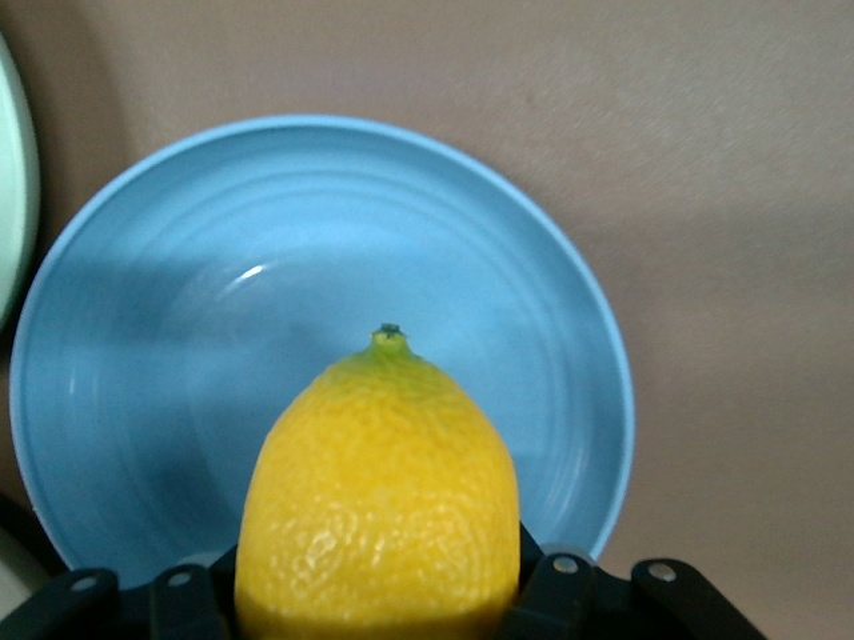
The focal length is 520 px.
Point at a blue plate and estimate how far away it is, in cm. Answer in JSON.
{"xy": [174, 347], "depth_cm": 17.3}
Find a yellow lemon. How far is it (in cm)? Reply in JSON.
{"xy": [379, 487], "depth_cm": 9.5}
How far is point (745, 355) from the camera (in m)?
0.182
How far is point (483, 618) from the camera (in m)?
0.093
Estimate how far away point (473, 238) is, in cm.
16.0
